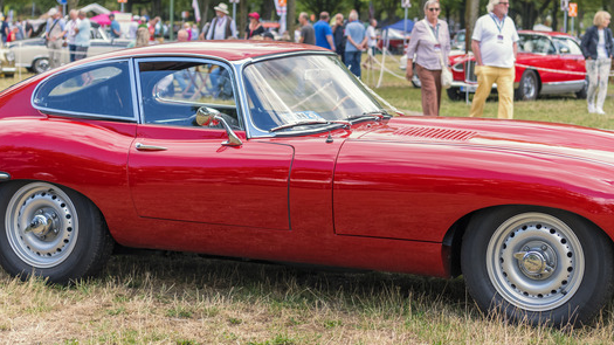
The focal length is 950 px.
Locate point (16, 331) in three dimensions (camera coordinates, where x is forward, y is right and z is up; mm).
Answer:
(4653, -1399, -767)

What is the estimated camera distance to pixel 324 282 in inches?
218

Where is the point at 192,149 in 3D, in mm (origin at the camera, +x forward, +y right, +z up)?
(5066, -609, 125)

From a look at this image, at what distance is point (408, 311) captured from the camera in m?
4.77

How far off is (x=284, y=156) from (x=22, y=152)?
1.59 metres

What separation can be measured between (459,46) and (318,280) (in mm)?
18869

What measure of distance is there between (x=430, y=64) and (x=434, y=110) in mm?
629

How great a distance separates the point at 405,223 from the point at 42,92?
2427mm

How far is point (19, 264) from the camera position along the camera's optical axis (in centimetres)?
552

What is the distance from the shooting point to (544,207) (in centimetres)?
435

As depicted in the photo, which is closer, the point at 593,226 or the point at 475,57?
the point at 593,226

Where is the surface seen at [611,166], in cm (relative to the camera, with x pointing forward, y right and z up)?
(435, 141, 3)

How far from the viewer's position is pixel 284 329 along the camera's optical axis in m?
4.63

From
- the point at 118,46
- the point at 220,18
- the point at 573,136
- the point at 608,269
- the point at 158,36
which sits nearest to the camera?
the point at 608,269

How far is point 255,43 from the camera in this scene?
5.68m

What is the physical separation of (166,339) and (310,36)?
15.4m

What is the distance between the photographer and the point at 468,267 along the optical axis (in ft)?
15.0

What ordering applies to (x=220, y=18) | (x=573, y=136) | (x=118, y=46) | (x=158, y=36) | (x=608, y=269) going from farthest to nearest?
1. (x=158, y=36)
2. (x=118, y=46)
3. (x=220, y=18)
4. (x=573, y=136)
5. (x=608, y=269)

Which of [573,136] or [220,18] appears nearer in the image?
[573,136]

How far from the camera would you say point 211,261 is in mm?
6088

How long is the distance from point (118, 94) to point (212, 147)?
0.79m

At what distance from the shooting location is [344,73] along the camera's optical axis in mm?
5790

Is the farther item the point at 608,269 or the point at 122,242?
the point at 122,242
